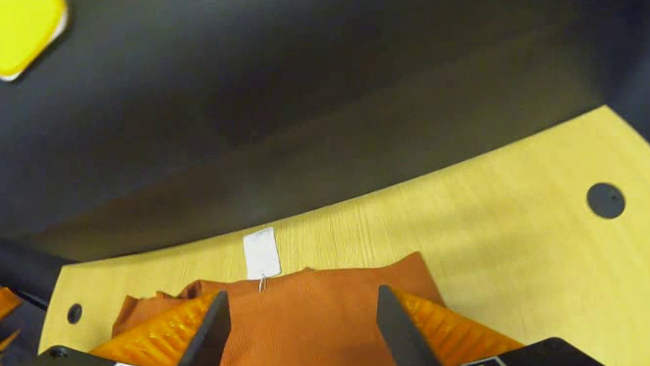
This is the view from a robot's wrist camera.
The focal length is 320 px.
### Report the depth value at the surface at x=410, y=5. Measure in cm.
Close to 19.1 centimeters.

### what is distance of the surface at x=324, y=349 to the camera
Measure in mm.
About 269 millimeters.

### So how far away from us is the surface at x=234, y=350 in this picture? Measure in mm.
Maybe 304 millimeters.

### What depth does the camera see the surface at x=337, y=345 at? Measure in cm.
Somewhere near 26.8 centimeters.

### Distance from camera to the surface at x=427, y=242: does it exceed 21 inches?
No.

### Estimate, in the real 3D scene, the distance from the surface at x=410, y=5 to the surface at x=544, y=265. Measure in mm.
Straight line: 308 millimeters.

